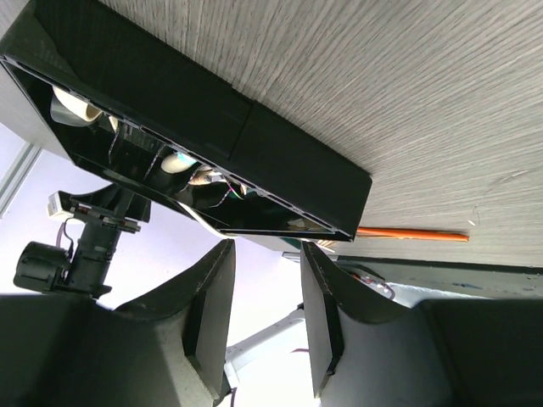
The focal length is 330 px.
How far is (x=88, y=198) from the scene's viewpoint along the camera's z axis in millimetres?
532

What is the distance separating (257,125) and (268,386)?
0.896 metres

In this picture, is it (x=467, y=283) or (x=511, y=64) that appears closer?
(x=511, y=64)

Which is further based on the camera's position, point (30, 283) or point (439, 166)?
point (30, 283)

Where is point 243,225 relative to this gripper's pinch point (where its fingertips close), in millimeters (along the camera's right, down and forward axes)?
(-33, 9, 261)

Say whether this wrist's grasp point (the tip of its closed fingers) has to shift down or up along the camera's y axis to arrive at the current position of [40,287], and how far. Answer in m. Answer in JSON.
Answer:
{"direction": "down", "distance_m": 0.109}

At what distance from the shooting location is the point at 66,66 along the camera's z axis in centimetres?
16.3

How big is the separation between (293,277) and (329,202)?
0.836 m

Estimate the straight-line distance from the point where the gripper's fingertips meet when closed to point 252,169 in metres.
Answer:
0.068

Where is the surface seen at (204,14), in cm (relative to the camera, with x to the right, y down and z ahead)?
(-3.2, -8.8, 15.4)

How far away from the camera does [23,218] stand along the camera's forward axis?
0.804 m

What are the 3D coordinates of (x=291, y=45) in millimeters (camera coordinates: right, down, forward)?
(9, -72, 151)

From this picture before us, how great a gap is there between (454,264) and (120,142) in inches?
16.36

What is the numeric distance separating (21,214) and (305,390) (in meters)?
0.887

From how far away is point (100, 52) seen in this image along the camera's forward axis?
0.171m

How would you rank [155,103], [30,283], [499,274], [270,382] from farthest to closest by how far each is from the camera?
[270,382]
[30,283]
[499,274]
[155,103]

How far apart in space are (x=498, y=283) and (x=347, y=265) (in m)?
0.291

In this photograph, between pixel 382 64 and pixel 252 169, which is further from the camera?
pixel 252 169

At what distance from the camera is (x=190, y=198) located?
43.8 cm

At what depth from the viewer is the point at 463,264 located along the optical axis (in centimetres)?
37.7

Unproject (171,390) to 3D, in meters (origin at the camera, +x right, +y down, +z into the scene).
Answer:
(-0.020, 0.037, 0.065)

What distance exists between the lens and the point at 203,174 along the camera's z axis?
1.162 ft

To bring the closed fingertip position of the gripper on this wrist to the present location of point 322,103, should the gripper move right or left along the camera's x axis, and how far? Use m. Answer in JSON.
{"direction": "right", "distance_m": 0.031}

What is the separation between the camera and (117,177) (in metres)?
0.420

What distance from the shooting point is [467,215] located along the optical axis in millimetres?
247

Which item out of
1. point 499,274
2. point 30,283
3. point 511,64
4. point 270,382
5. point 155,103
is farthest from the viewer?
point 270,382

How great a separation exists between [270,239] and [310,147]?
55.1cm
